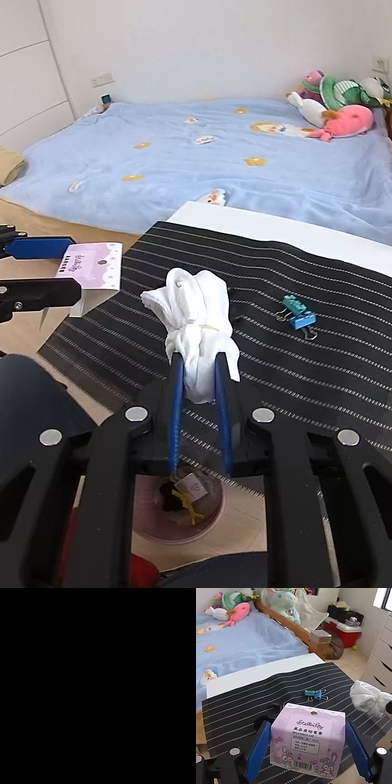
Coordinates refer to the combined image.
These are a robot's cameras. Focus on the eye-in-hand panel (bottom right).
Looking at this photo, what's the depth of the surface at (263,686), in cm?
approx. 36.5 centimetres
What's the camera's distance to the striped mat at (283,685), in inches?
approx. 14.4 inches
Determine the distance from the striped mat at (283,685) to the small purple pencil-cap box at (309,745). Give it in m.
approx. 0.265 metres
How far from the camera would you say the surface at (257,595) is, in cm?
approx. 111.2 centimetres
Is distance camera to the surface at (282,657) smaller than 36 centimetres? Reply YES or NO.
NO
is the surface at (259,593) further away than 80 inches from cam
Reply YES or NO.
NO
